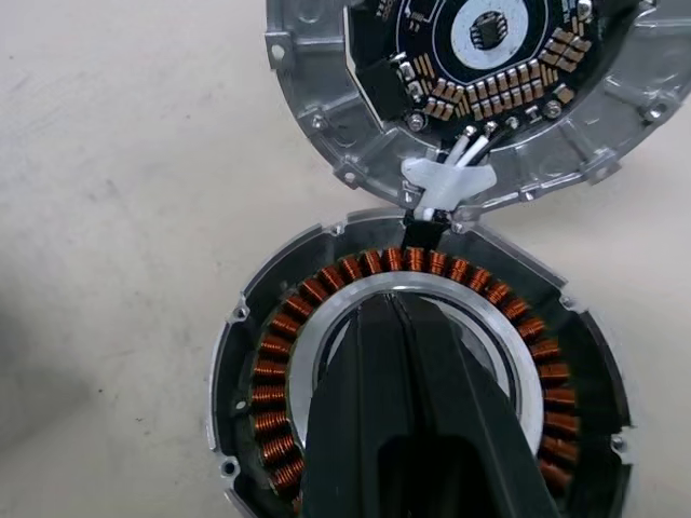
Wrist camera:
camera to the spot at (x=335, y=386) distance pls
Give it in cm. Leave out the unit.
6.9

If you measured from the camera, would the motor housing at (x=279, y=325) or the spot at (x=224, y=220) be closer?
motor housing at (x=279, y=325)

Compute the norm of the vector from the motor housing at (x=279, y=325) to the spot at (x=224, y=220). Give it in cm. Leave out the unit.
5.9

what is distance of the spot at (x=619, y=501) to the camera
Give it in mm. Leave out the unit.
85

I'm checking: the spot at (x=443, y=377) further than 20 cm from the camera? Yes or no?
No

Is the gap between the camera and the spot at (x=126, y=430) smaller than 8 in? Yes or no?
Yes

